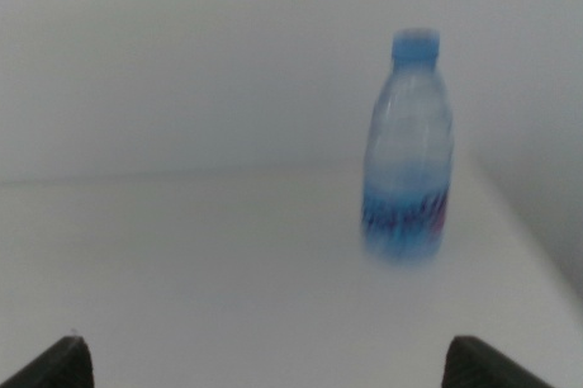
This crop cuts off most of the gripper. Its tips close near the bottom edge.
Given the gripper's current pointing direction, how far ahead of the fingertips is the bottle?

30.4 cm

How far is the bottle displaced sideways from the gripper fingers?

11.5 cm to the right

